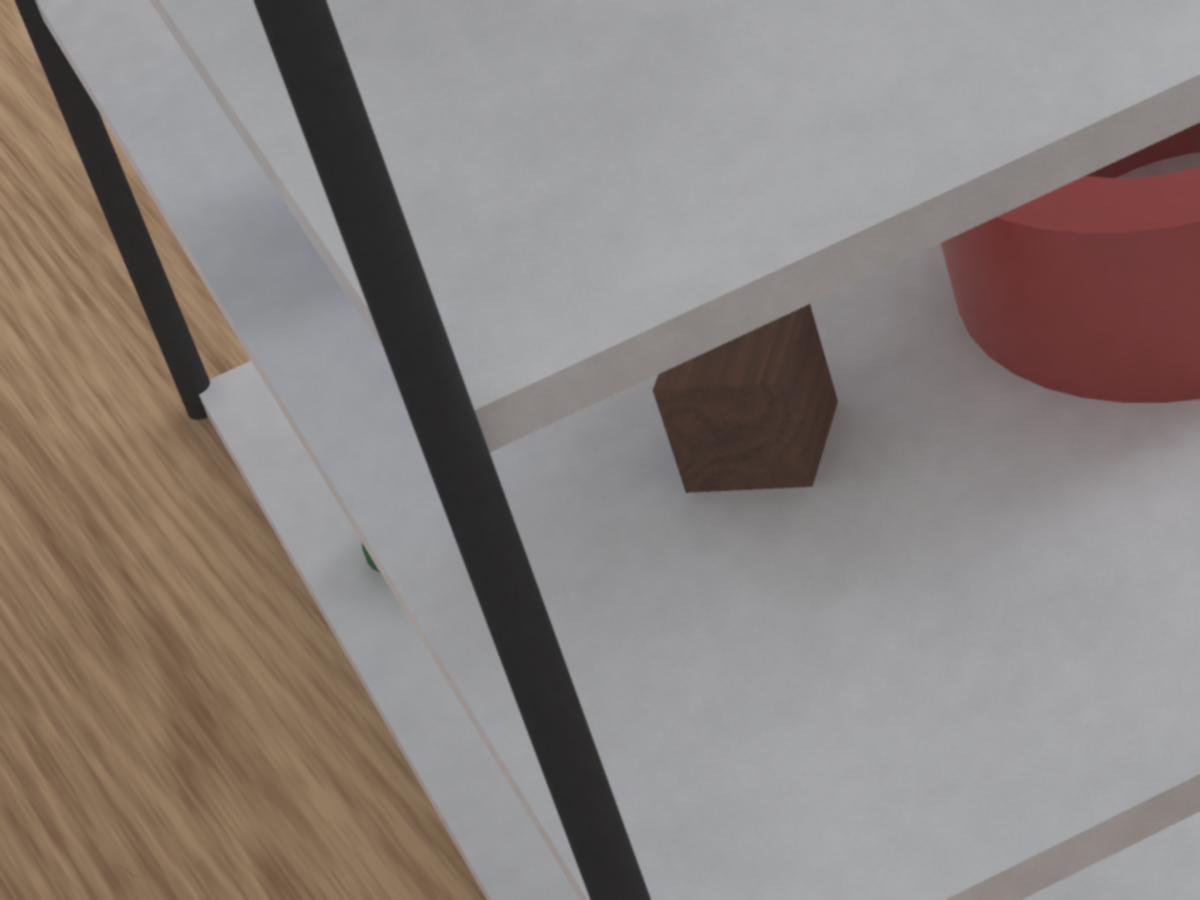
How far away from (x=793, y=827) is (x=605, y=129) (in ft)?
0.52

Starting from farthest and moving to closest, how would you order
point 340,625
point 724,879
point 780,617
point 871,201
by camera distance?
point 340,625
point 780,617
point 724,879
point 871,201

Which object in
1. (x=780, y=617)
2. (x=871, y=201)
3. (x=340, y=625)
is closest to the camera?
(x=871, y=201)

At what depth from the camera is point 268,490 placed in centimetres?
119.5

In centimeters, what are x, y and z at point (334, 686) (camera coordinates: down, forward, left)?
(6.9, 112.8, 7.8)

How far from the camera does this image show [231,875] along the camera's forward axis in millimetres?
1075

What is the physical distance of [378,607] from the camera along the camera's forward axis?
1.14 meters

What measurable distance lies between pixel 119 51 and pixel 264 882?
243 mm

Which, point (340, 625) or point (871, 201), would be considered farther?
point (340, 625)

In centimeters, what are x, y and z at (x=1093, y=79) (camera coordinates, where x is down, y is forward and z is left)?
(-6.6, 68.9, -8.8)

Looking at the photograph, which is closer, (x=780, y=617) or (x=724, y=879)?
(x=724, y=879)

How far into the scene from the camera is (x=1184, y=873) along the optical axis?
3.172 feet

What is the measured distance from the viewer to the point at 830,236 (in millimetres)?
672

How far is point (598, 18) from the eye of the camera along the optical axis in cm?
75.0

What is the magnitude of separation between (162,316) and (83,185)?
0.571ft

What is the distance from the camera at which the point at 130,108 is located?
108.5cm

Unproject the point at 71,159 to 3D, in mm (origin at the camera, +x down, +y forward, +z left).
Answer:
(-106, 1402, 192)

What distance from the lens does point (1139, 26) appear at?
0.70 meters

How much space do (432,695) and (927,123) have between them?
0.44 metres

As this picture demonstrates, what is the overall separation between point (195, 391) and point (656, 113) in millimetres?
547

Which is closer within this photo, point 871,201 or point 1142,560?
point 871,201

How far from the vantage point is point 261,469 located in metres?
1.21

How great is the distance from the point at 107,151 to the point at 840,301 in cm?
34.3
